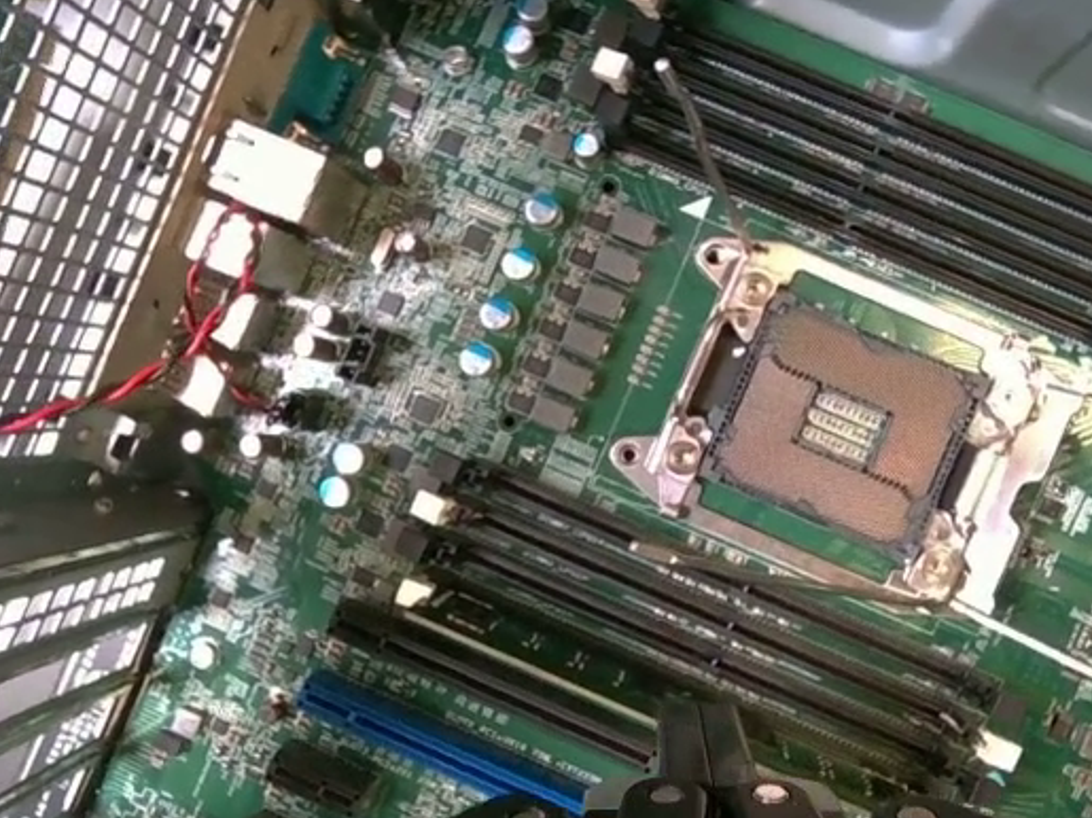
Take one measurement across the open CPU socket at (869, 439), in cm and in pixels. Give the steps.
Actual span ≈ 8.6 cm
Opposite edges: (690, 364), (1012, 499)
Span in the image = √((1012 − 690)² + (499 − 364)²) = 349 px
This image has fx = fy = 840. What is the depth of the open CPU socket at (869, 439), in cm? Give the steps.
Distance from the camera = focal length × actual span ÷ span in the image = 840 × 8.6 ÷ 349 = 20.7 cm
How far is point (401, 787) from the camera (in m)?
0.219
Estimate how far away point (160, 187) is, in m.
0.182
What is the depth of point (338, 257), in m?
0.221
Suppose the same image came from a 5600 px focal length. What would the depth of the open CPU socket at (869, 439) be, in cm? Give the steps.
Distance from the camera = focal length × actual span ÷ span in the image = 5600 × 8.6 ÷ 349 = 138.0 cm
